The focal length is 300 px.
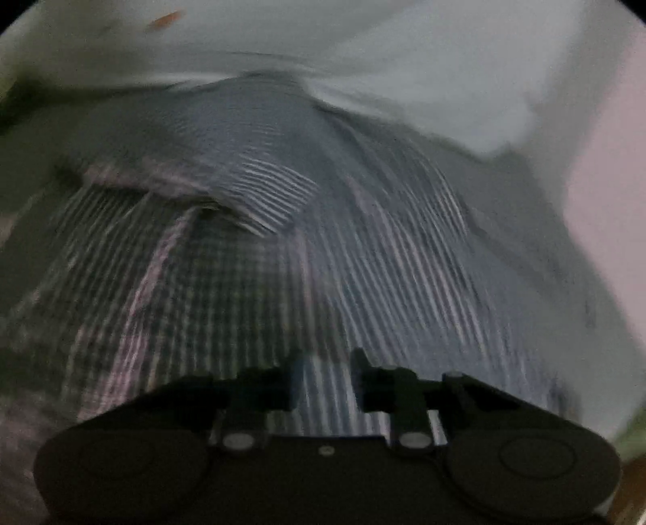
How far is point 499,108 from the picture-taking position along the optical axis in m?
0.561

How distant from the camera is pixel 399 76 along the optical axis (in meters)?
0.506

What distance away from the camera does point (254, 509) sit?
37 mm

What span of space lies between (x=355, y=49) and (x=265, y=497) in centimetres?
63.7

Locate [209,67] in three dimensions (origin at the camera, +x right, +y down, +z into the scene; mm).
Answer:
(-232, -410, 440)

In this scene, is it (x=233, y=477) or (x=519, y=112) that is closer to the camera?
(x=233, y=477)

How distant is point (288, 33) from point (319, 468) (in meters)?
0.617

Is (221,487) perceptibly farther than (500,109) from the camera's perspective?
No

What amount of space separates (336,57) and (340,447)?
2.029 feet

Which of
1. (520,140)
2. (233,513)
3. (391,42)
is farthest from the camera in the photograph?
(520,140)

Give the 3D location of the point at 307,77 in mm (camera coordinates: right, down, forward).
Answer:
(-42, -396, 493)

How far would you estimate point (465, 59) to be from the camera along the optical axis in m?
0.472

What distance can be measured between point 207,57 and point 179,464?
631mm

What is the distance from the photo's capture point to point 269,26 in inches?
15.65

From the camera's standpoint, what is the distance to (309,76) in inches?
19.36

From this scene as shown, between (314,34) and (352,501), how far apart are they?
2.053 feet

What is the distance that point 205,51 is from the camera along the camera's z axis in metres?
0.412

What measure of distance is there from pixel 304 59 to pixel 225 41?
0.522ft

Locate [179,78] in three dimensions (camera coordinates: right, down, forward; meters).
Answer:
(-0.299, -0.400, 0.441)

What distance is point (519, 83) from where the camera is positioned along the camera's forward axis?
0.504m

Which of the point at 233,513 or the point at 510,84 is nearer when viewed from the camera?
the point at 233,513

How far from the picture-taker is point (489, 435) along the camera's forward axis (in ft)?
0.173

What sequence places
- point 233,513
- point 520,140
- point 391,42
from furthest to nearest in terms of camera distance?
point 520,140 → point 391,42 → point 233,513
